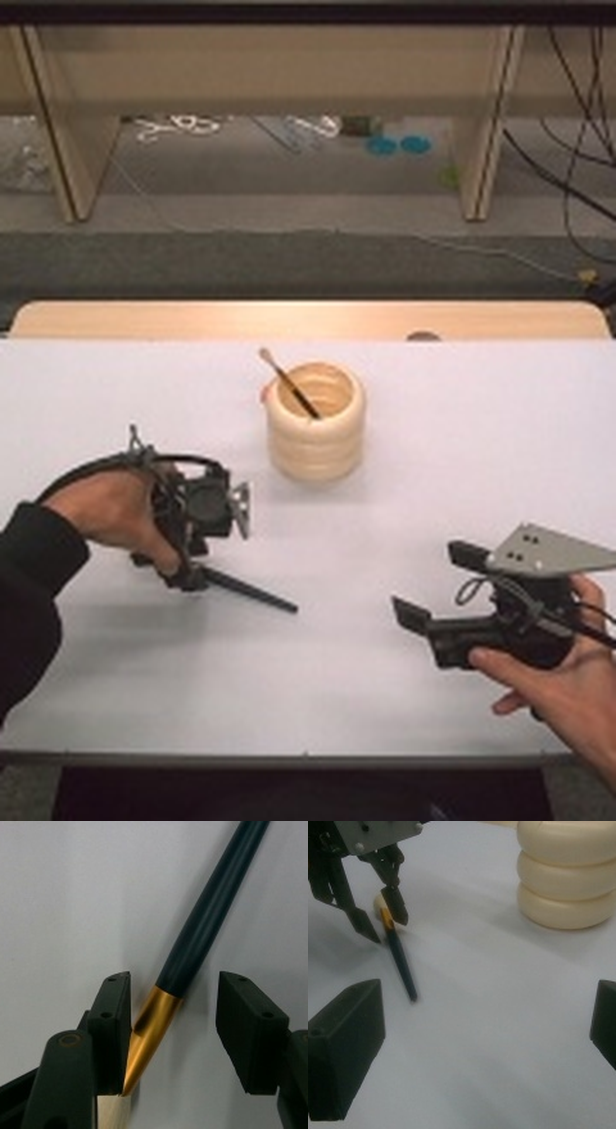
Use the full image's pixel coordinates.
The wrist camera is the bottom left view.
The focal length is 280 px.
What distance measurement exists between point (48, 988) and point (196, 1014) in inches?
2.48

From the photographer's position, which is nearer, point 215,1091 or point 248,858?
point 248,858

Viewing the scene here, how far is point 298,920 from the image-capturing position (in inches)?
4.22

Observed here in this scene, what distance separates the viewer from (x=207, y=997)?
0.115m

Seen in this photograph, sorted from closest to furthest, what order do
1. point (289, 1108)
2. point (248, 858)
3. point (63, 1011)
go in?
point (289, 1108)
point (248, 858)
point (63, 1011)

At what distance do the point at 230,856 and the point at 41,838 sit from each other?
0.229 feet

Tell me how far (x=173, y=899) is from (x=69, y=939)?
44 millimetres

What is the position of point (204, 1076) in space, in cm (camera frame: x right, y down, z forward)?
(2.2, 4.5, 12.2)

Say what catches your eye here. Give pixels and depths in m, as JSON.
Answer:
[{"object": "gold ferrule", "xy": [153, 1026], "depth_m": 0.105}, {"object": "dark handle", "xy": [208, 918], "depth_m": 0.100}]

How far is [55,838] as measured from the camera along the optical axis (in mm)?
104

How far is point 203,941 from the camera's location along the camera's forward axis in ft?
0.332

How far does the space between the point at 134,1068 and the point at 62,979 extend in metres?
0.047

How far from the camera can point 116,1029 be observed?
0.069m

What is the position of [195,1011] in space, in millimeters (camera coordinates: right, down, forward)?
(17, 15, 116)

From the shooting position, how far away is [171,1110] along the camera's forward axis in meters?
0.125

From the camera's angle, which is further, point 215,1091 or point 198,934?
point 215,1091

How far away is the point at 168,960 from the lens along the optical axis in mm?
103

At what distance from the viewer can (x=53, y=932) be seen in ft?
0.364
